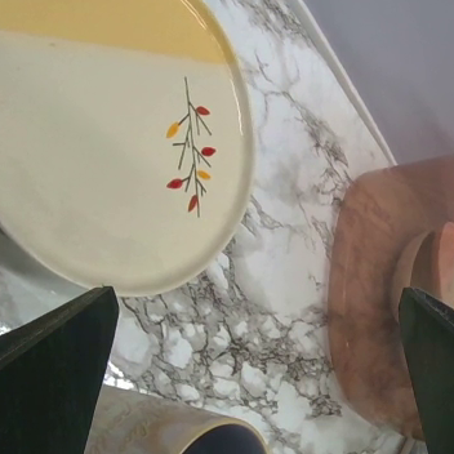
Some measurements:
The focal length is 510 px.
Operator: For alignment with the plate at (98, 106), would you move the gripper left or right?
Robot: Left, judging by the image.
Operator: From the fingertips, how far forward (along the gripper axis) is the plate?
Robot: 156 millimeters more.
